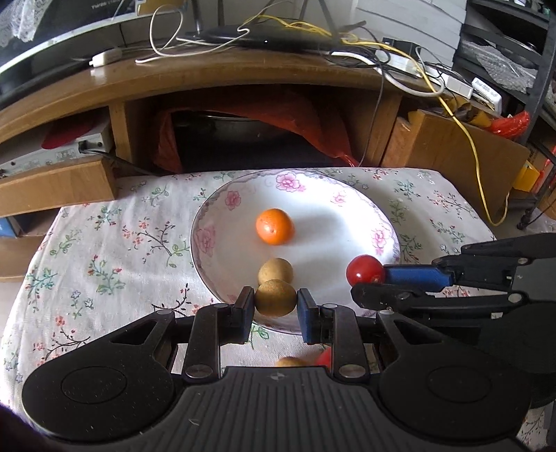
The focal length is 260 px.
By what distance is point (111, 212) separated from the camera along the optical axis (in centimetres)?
25.7

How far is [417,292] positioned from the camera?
0.125m

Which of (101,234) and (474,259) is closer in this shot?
(474,259)

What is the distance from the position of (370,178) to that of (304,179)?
0.380 ft

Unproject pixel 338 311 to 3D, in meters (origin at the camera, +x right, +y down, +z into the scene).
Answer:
(0.025, 0.031, 0.101)

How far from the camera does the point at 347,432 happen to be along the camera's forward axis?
0.131ft

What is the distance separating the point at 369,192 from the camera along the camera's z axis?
32.1 centimetres

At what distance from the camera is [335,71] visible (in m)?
0.272

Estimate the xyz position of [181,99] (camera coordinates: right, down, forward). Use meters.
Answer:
(-0.140, -0.197, 0.325)

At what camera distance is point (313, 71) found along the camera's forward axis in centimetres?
26.5

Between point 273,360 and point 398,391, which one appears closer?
point 398,391

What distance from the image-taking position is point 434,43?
0.525 meters

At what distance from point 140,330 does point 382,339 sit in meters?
0.087

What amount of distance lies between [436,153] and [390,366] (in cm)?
41.8

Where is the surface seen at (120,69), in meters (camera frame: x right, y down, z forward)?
(-0.210, -0.221, 0.248)

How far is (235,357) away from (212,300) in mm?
52

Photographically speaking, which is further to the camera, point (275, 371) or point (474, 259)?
point (474, 259)

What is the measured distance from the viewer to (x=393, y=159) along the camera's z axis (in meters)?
0.416

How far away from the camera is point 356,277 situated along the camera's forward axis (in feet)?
0.570

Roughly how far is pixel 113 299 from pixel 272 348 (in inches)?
5.53

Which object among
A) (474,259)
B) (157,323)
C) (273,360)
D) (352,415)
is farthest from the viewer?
(273,360)

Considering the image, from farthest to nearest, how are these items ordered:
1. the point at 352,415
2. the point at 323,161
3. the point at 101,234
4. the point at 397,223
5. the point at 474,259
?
the point at 323,161 > the point at 397,223 > the point at 101,234 > the point at 474,259 > the point at 352,415

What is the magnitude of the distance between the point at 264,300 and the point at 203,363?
82 mm
